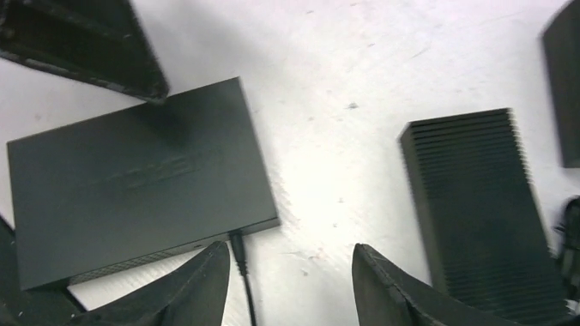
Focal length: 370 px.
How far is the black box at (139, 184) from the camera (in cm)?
22.9
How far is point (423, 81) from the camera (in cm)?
26.7
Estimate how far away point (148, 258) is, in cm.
23.0
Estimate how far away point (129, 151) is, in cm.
23.6
